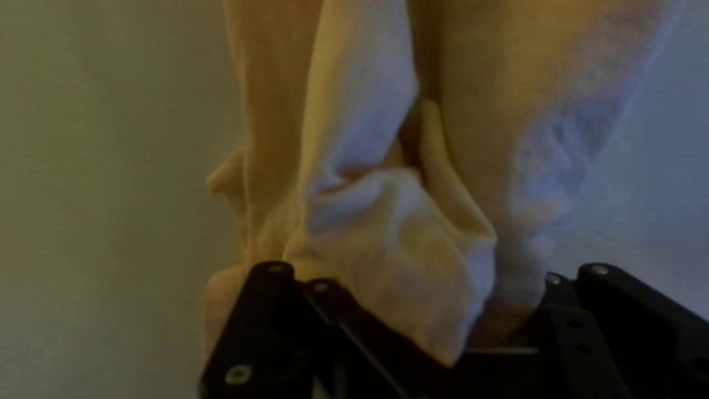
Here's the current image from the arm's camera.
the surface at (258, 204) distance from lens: 18.0 centimeters
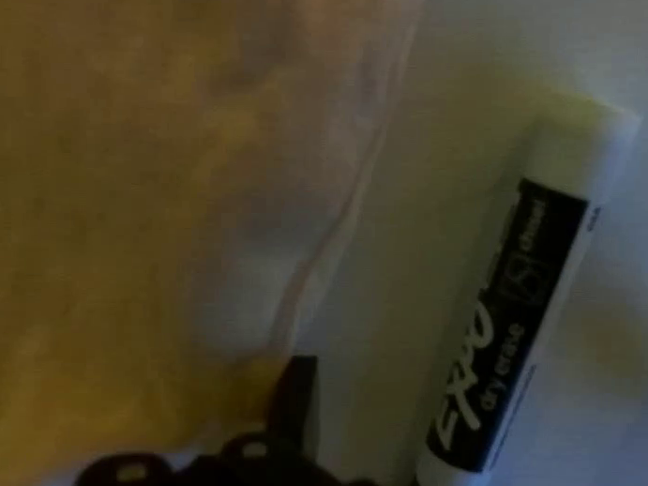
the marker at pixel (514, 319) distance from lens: 14.3 centimeters
